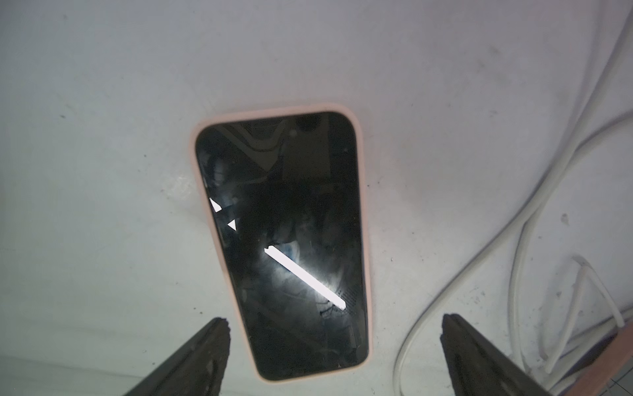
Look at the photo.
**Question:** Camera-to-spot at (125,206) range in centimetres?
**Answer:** 11 centimetres.

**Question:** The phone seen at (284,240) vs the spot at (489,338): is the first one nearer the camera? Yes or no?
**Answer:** Yes.

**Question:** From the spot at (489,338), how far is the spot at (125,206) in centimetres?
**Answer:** 25 centimetres.

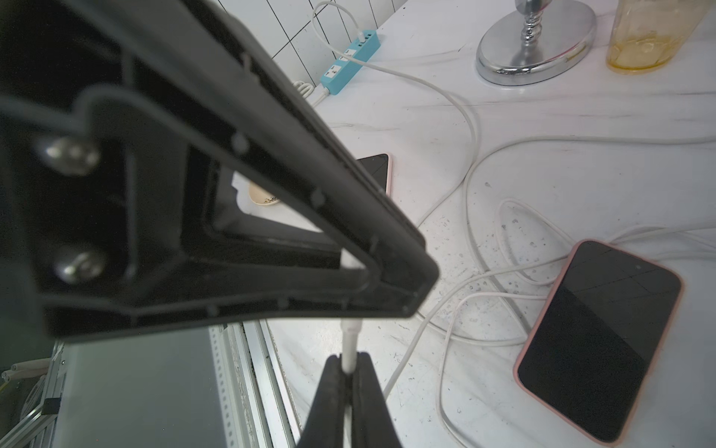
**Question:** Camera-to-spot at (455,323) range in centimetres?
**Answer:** 28 centimetres.

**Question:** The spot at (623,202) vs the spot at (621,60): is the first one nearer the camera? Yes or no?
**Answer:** Yes.

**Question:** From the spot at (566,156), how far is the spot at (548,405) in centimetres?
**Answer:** 26 centimetres.

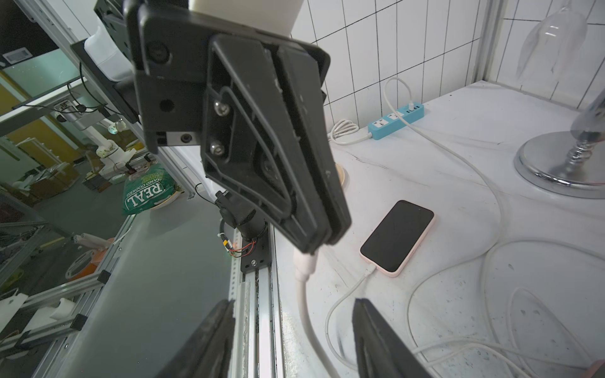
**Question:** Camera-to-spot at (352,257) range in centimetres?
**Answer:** 41 centimetres.

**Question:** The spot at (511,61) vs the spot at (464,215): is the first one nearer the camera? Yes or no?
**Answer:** No.

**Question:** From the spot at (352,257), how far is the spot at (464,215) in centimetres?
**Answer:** 22 centimetres.

